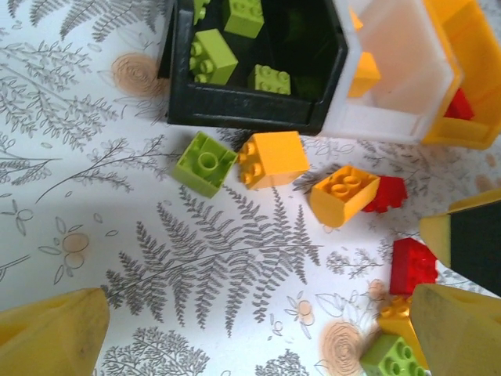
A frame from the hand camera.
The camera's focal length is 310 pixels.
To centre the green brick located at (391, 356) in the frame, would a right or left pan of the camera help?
right
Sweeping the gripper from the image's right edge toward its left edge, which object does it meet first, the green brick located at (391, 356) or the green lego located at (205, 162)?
the green brick
